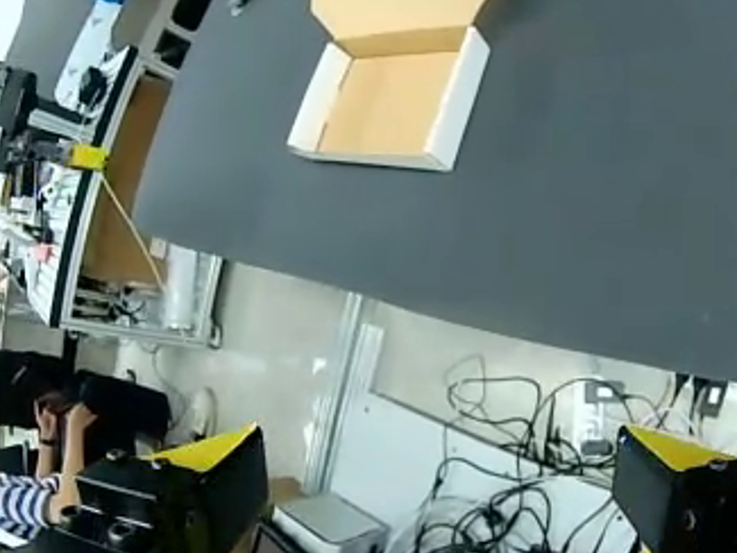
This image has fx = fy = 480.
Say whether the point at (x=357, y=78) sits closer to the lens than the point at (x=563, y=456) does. yes
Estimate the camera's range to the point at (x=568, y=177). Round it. 36 cm
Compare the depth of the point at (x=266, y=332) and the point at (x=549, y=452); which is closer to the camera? the point at (x=549, y=452)
